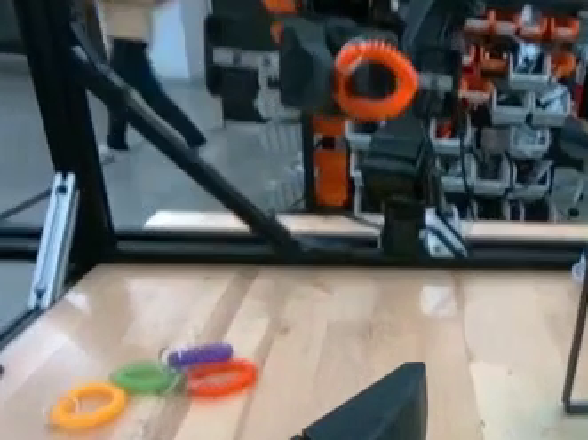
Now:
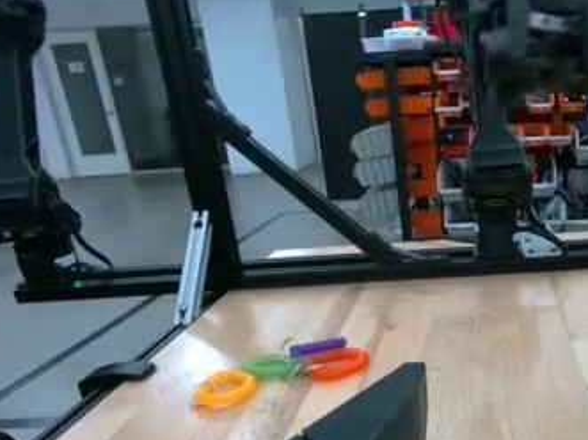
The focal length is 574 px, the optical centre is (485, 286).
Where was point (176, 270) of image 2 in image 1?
[33, 234]
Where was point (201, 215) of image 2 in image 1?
[66, 178]
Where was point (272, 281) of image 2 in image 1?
[151, 256]
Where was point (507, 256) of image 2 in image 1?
[411, 253]
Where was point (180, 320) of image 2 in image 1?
[36, 302]
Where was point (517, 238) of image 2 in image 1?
[423, 235]
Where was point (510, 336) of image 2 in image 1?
[408, 352]
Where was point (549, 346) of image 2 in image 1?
[447, 368]
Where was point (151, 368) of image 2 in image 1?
out of view
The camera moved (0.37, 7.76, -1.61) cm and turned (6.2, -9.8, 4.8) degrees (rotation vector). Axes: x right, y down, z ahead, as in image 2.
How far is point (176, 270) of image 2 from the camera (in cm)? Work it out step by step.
Match in image 1: (33, 234)
Lens distortion: too large to triangulate
Estimated depth ≈ 78.7 cm
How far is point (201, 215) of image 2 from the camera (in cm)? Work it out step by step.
Match in image 1: (66, 178)
Lens distortion: small
Corrected for the turn = (66, 178) rotated by (-6.2, 9.8, -4.8) degrees = (200, 276)
Shift in y = 276 - 215 = 61 px
Pixels from centre = 276 - 286 = -10 px
Depth = (focal length · move down - pixels from centre · move ahead) / shift = (574 · 7.76 - (-10) · (-1.61)) / 61 = (4454.24 - 16.1) / 61 = 4438.14 / 61 = 72.8 cm
